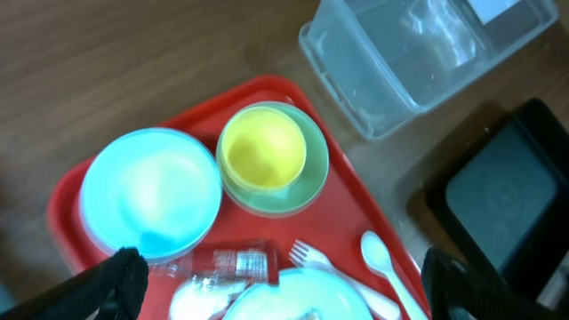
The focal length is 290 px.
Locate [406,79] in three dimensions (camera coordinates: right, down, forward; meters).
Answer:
(0.180, -0.121, 0.426)

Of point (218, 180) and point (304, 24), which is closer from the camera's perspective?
point (218, 180)

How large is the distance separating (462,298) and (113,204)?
28.3cm

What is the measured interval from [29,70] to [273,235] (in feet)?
1.029

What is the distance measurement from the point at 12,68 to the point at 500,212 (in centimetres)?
63.4

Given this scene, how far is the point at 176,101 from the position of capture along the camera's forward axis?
1.096ft

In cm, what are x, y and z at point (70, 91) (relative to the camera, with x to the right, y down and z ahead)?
(-23.1, -7.5, 30.7)

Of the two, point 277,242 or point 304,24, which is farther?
point 304,24

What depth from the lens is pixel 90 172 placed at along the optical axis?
249mm

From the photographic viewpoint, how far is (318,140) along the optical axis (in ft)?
1.039

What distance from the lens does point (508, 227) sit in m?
0.417

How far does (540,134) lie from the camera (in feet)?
1.530

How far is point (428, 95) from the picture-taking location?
16.93 inches

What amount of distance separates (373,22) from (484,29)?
0.204 meters

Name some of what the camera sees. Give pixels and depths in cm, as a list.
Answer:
- pale green bowl (307, 192): 30.3 cm
- yellow cup (262, 148): 31.7 cm
- red wrapper (236, 261): 28.2 cm
- light blue bowl (151, 192): 28.1 cm

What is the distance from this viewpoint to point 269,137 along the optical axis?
312mm

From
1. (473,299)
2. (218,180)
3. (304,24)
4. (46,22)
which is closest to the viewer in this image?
(473,299)

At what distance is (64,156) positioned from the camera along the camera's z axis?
0.959 feet
